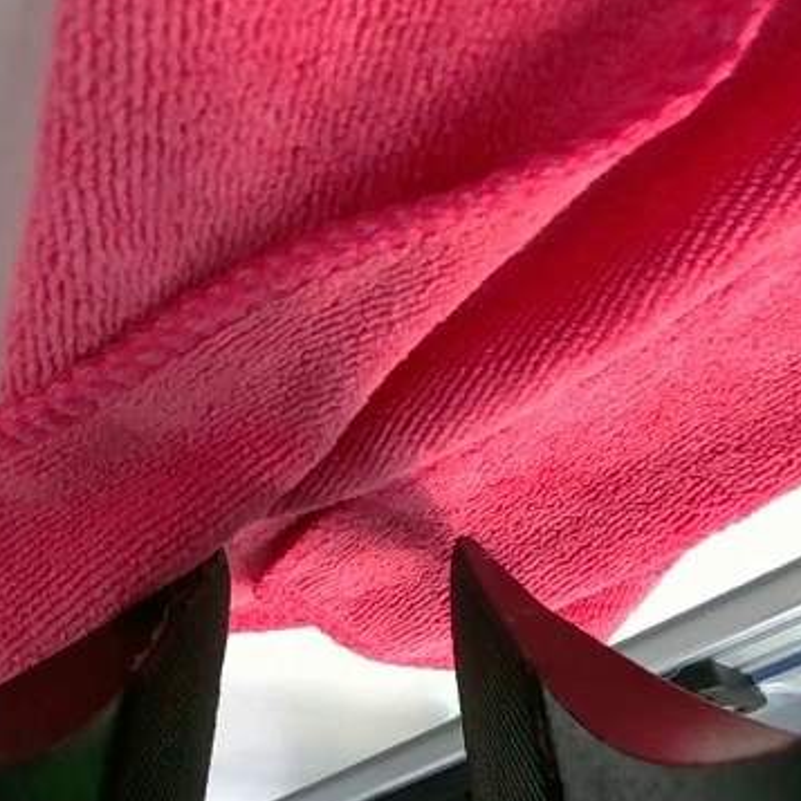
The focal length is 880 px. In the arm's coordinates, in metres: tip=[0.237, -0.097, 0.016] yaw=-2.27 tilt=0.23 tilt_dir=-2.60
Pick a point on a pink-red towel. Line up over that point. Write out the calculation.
Pink-red towel: pixel (701, 279)
Going straight down, the gripper lands at: (333, 546)
Error right in the image ≈ 0.042 m
Error up in the image ≈ 0.060 m
Image right, in the arm's axes = (cos(yaw), sin(yaw)) = (cos(-2.27), sin(-2.27)) = (-0.644, -0.765)
Image up, in the arm's axes = (-sin(yaw), cos(yaw)) = (0.765, -0.644)
Move = error right × image right + error up × image up = 0.042 × (-0.644, -0.765) + 0.060 × (0.765, -0.644) = (0.019, -0.071) m
New position = tip + move = (0.237, -0.097) + (0.019, -0.071) = (0.256, -0.168) m
Distance to move = √(0.019² + (-0.071)²) = 0.073 m
Lined up before moving (within 0.02 m)? 0.073 ≥ 0.02, so no
